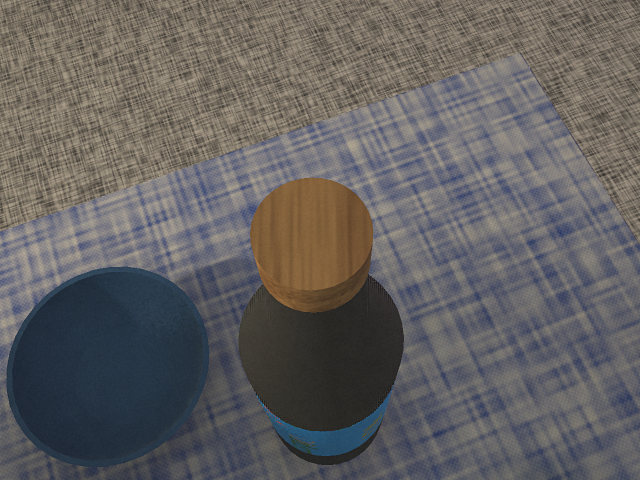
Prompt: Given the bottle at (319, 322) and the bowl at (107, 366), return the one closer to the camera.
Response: The bottle.

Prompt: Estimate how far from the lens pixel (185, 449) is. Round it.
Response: Around 38 cm.

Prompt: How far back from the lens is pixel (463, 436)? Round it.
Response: Around 38 cm.

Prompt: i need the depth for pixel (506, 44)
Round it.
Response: Around 151 cm.

